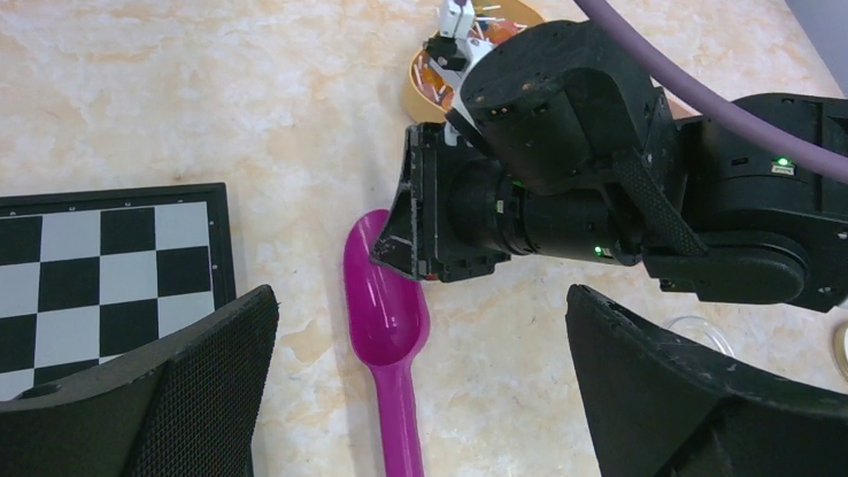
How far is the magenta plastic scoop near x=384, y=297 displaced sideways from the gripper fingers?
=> About 0.028 m left.
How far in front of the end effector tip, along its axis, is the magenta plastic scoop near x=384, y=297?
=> Estimated 0.120 m.
